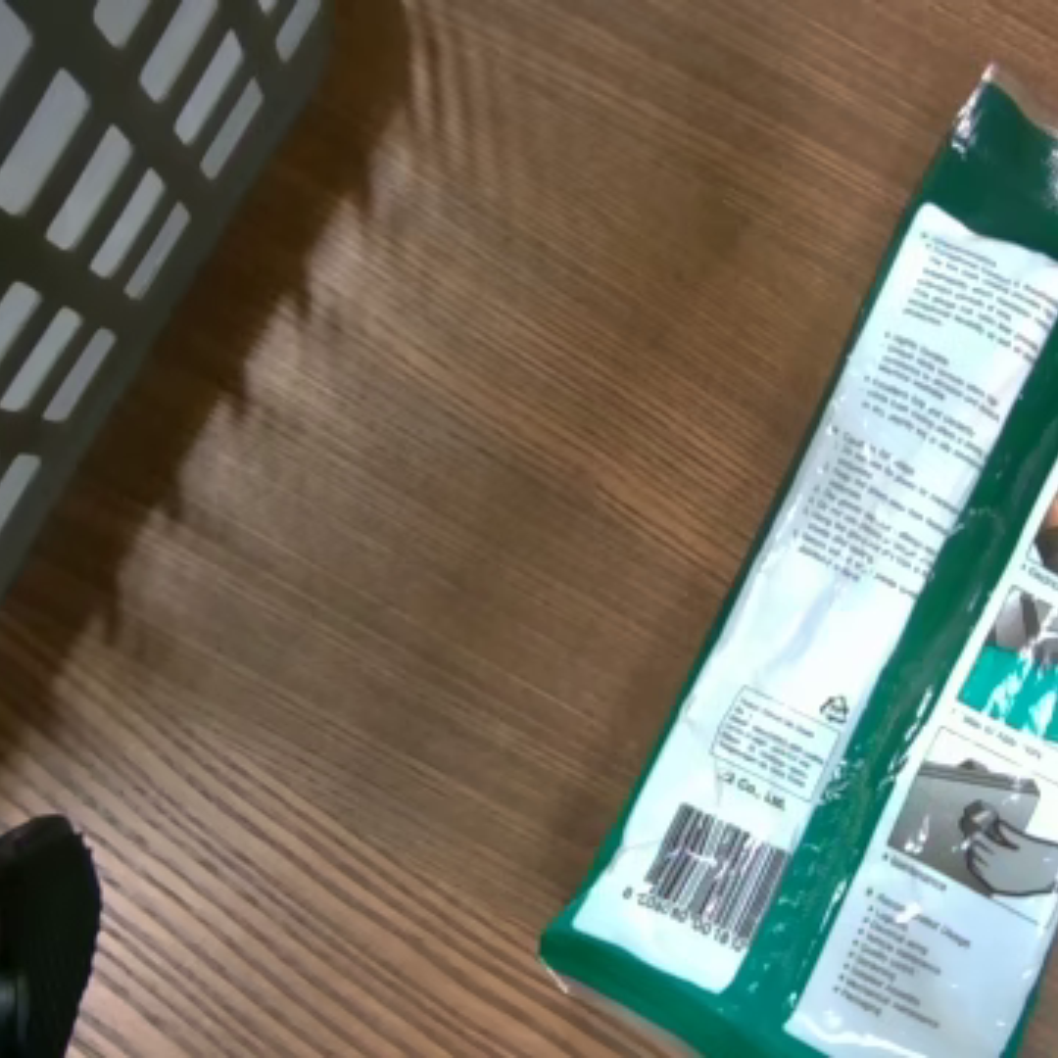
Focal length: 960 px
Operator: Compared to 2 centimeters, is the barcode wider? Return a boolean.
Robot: true
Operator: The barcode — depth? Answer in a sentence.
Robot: From the lens, the barcode is about 26.8 centimeters away.
